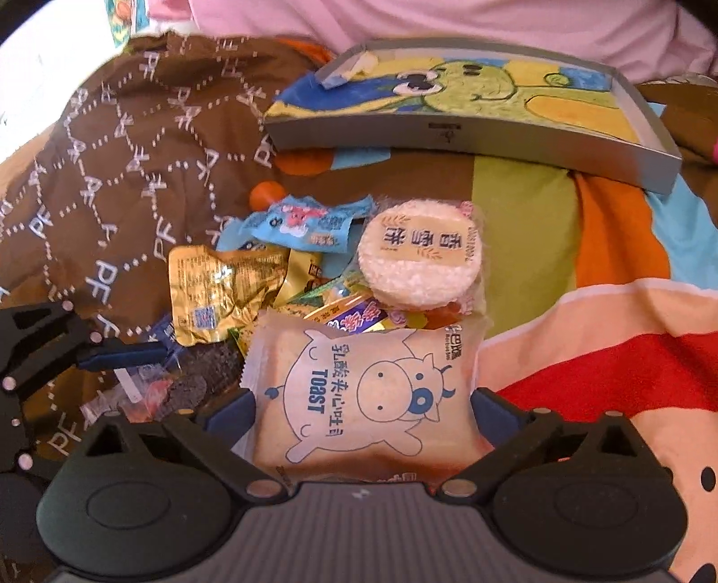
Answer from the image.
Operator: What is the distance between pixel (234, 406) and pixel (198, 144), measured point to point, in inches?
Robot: 10.8 inches.
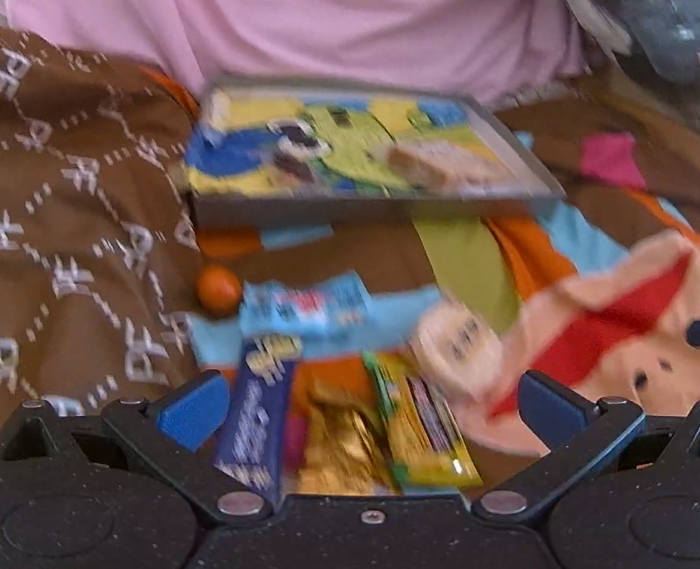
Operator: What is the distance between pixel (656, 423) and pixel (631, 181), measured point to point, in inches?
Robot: 18.5 inches.
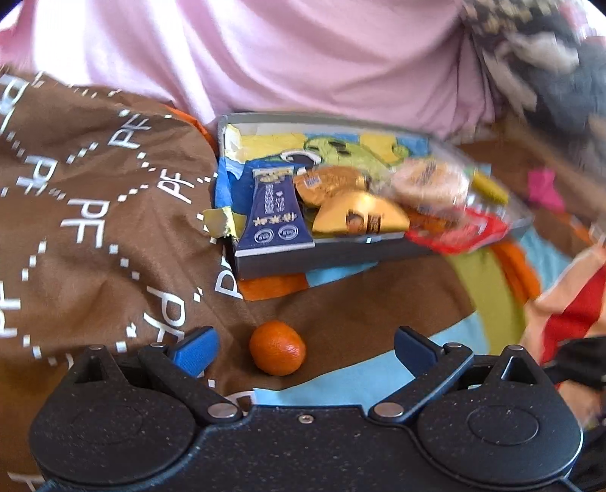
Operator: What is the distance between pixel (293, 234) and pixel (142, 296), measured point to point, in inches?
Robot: 3.7 inches.
